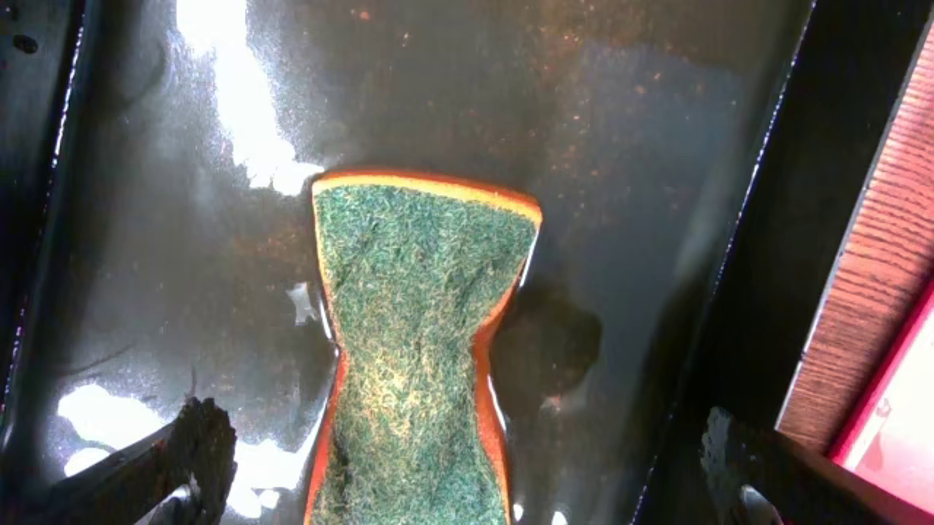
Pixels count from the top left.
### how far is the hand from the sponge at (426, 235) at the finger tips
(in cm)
That's about 4.5 cm.

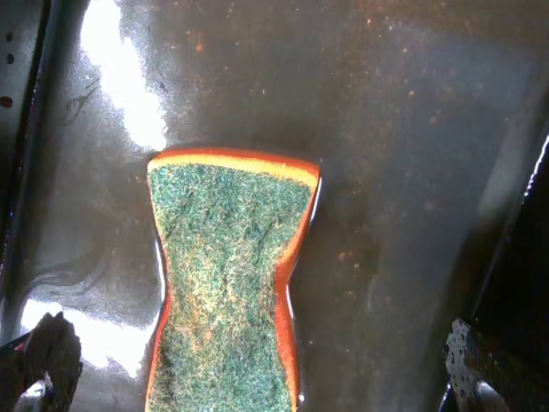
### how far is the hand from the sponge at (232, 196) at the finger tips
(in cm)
That's about 4.4 cm.

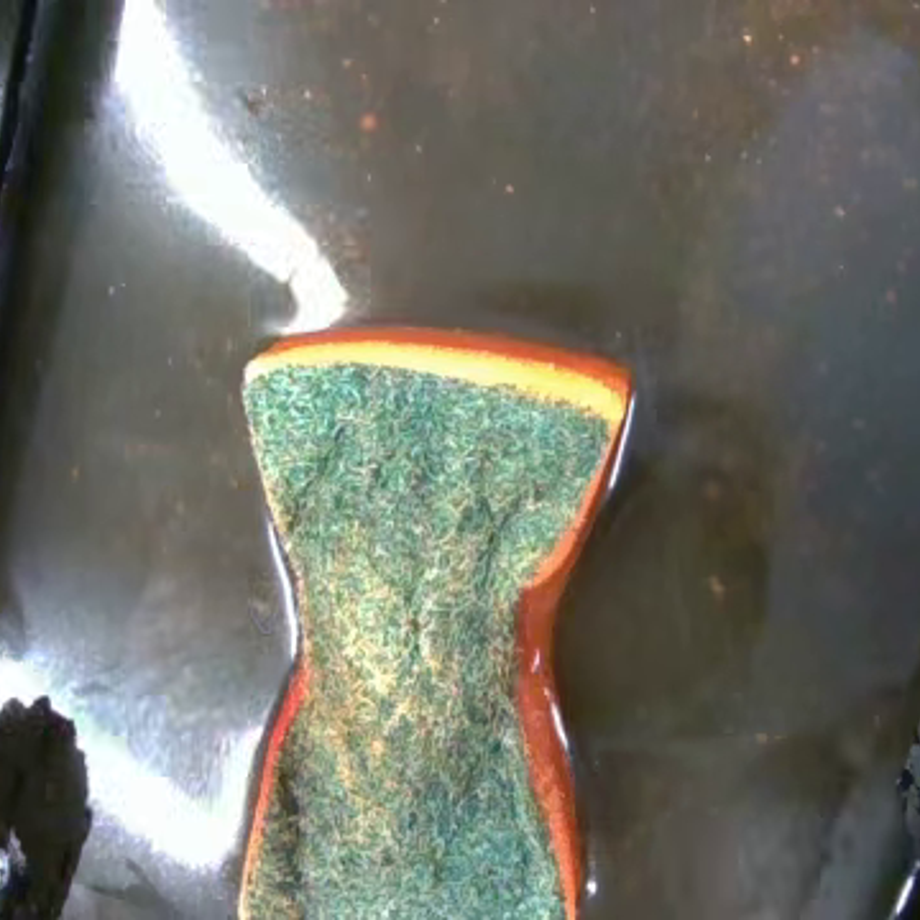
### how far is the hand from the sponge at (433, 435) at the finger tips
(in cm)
That's about 4.1 cm.

